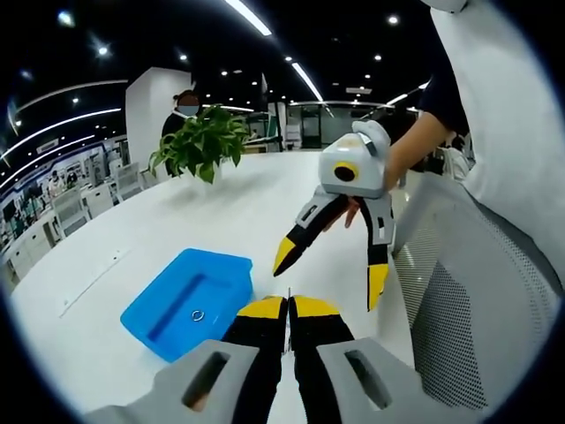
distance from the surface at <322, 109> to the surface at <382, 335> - 229.9 in
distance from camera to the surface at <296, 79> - 159.8 in
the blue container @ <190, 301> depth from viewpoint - 8.8 in
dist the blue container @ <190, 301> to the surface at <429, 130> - 17.8 in
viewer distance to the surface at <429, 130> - 8.3 in
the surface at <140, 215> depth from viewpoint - 21.2 in
